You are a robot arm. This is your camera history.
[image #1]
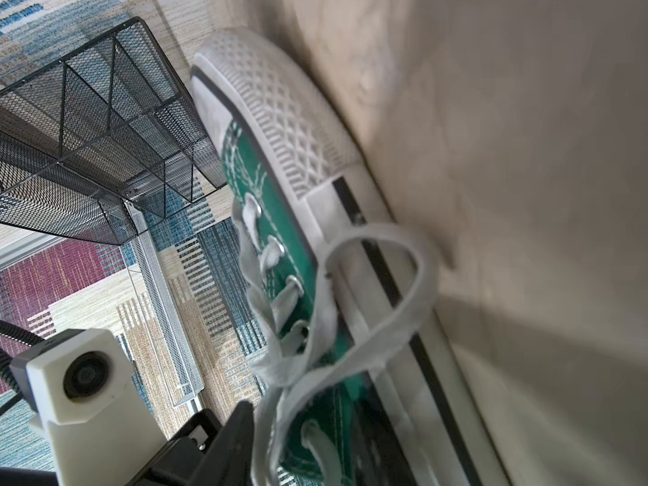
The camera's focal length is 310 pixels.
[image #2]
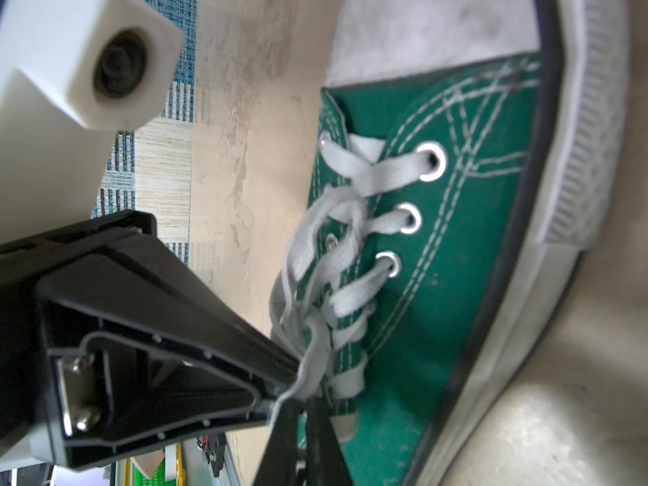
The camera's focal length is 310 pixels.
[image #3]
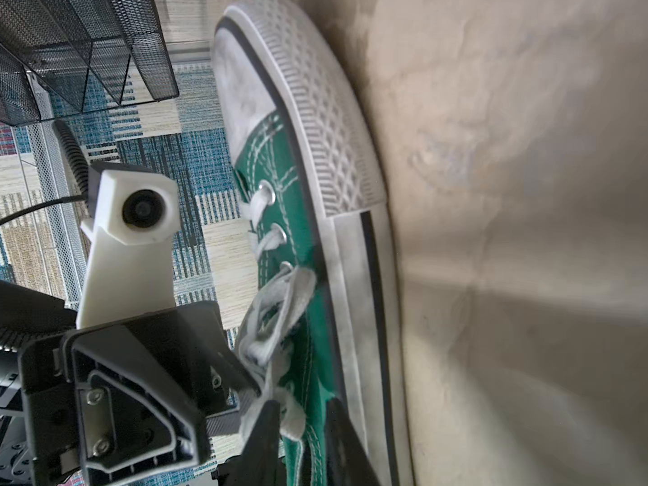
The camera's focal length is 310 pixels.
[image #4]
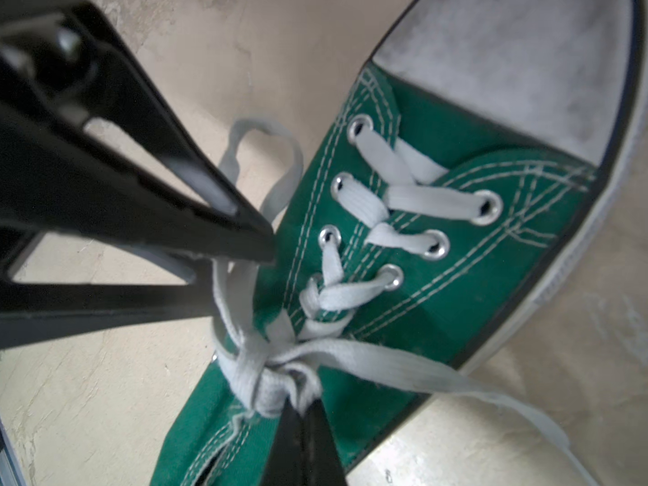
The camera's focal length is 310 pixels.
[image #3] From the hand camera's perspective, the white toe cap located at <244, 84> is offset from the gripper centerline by 3 in up.
